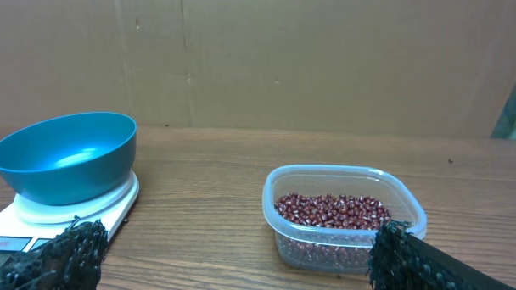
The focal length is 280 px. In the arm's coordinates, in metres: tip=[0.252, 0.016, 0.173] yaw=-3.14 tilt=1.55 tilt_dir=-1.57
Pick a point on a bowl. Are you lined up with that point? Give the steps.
Bowl: pixel (68, 176)
Spot straight below the gripper: below the image
Error right in the image ≈ -0.191 m
Error up in the image ≈ 0.177 m
Image right, in the arm's axes = (cos(yaw), sin(yaw)) = (cos(-3.14), sin(-3.14)) = (-1.000, -0.002)
Image up, in the arm's axes = (-sin(yaw), cos(yaw)) = (0.002, -1.000)
Move = error right * image right + error up * image up = -0.191 * (-1.000, -0.002) + 0.177 * (0.002, -1.000) = (0.191, -0.177) m
Target = tip + move = (0.252, 0.016) + (0.191, -0.177) = (0.443, -0.161) m
Length of the move = sqrt(0.191^2 + (-0.177)^2) = 0.260 m
Lined up (within 0.02 m)? 0.260 >= 0.02, so no
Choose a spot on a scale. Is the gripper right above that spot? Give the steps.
Scale: pixel (30, 222)
Spot straight below the gripper: below the image
Error right in the image ≈ -0.250 m
Error up in the image ≈ 0.171 m
Image right, in the arm's axes = (cos(yaw), sin(yaw)) = (cos(-3.14), sin(-3.14)) = (-1.000, -0.002)
Image up, in the arm's axes = (-sin(yaw), cos(yaw)) = (0.002, -1.000)
Move = error right * image right + error up * image up = -0.250 * (-1.000, -0.002) + 0.171 * (0.002, -1.000) = (0.250, -0.171) m
Target = tip + move = (0.252, 0.016) + (0.250, -0.171) = (0.502, -0.155) m
Length of the move = sqrt(0.250^2 + (-0.171)^2) = 0.303 m
Lined up (within 0.02 m)? 0.303 >= 0.02, so no
